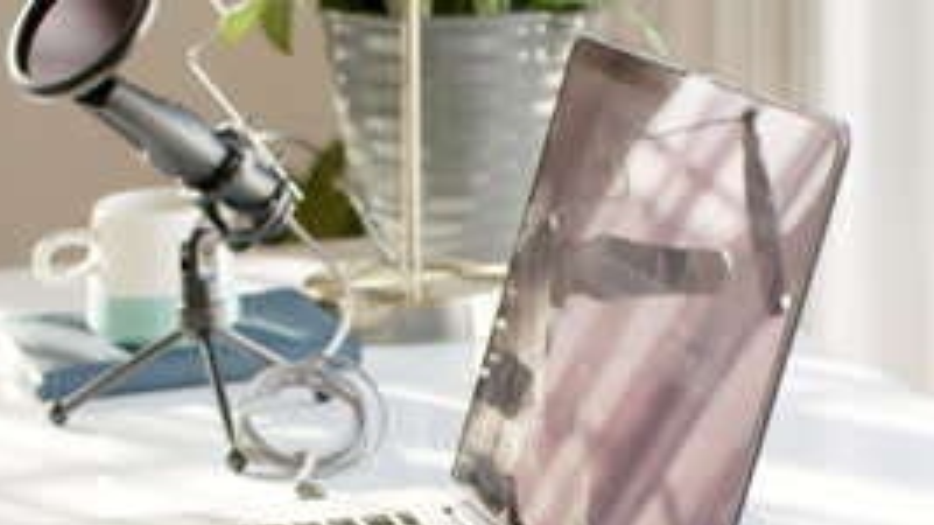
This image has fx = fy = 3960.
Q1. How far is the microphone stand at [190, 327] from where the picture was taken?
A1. Estimated at 2.166 m.

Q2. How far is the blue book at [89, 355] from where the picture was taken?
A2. Estimated at 2.245 m.

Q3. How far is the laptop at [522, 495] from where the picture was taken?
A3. Estimated at 1.817 m.

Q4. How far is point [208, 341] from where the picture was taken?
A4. Estimated at 2.146 m.

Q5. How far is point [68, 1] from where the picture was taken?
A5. Estimated at 2.120 m.

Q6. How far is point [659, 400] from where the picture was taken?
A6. Estimated at 1.696 m.

